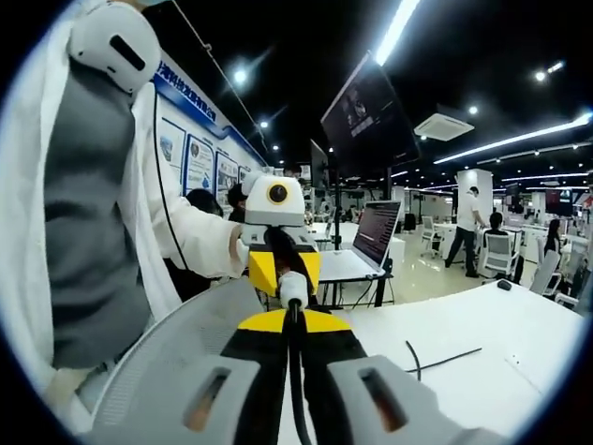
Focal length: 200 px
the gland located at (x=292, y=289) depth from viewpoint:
0.13 m
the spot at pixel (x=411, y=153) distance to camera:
0.46 m
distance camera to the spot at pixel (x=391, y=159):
0.57 m
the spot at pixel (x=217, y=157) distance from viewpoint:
2.66 m
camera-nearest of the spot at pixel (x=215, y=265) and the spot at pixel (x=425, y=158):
the spot at pixel (x=215, y=265)
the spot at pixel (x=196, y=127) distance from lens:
2.05 m
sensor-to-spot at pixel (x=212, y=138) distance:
2.46 m
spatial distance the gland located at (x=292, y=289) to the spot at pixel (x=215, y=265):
0.24 m
